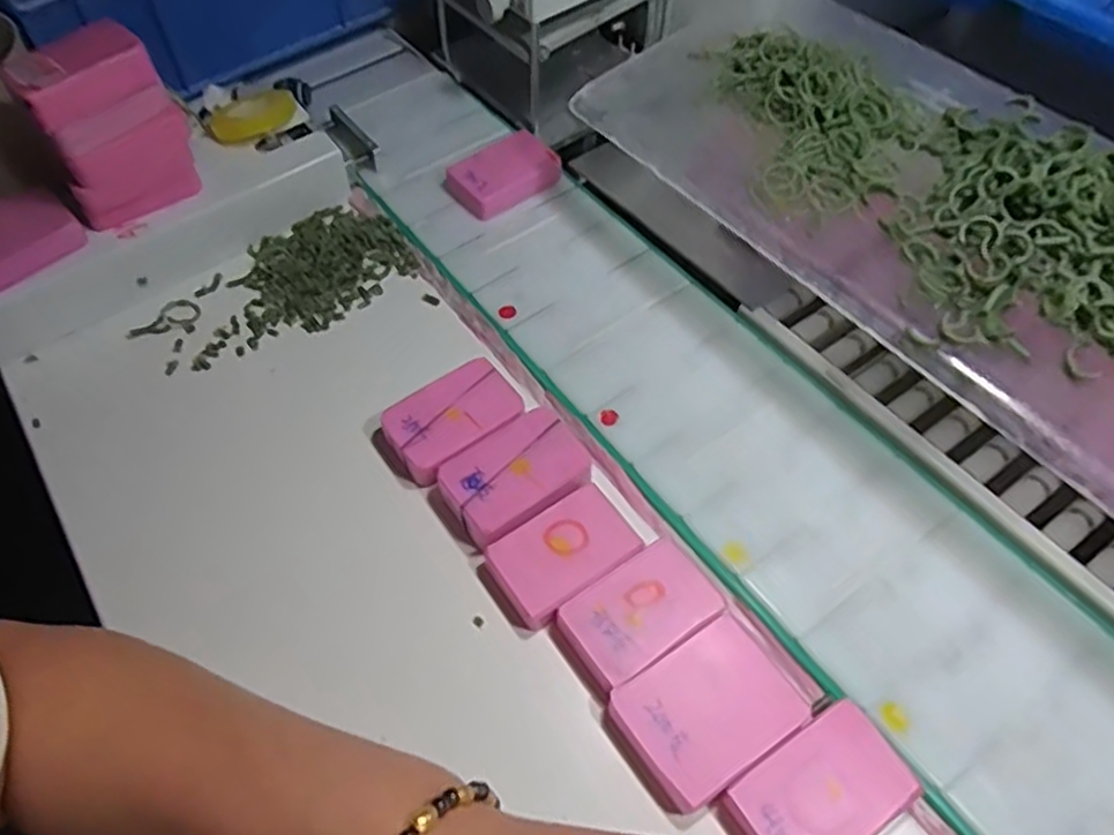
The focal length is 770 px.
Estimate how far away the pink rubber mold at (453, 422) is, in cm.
42.2
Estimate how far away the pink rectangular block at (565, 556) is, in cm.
37.6
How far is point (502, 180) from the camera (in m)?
0.515
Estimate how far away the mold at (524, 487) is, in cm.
39.8
